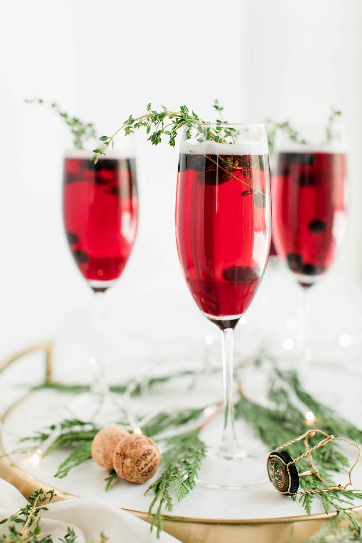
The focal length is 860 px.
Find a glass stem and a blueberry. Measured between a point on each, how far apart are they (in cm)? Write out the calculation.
Glass stem: pixel (228, 395), depth ≈ 55.0 cm
Blueberry: pixel (241, 274), depth ≈ 52.4 cm
Gap across the image ≈ 7.8 cm
Depth gap = 55.0 − 52.4 = 2.6 cm
Total distance = √(gap across the image² + depth gap²) = √(7.8² + 2.6²) = 8.2 cm
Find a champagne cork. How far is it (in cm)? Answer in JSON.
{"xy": [136, 458], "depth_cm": 52.6}
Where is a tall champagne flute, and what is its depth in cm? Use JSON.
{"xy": [224, 257], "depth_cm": 51.7}
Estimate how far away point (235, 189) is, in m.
0.510
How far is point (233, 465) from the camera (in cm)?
54.6
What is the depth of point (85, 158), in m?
0.634
